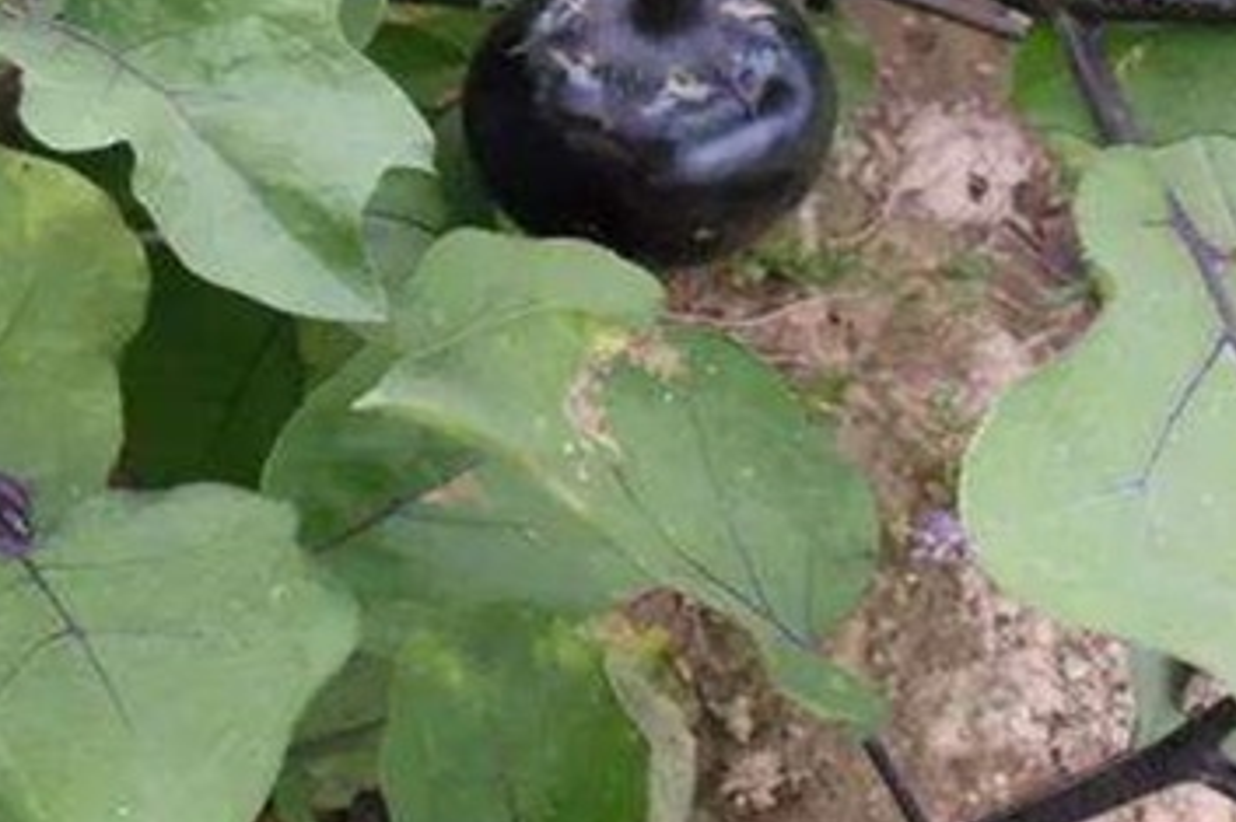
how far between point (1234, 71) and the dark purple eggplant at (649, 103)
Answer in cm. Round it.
16 cm
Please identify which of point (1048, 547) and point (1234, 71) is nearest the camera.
point (1048, 547)
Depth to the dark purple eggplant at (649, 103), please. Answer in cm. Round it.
105 cm
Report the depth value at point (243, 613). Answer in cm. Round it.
92 cm
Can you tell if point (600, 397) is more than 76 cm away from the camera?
yes
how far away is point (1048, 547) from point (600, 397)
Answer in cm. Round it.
14 cm
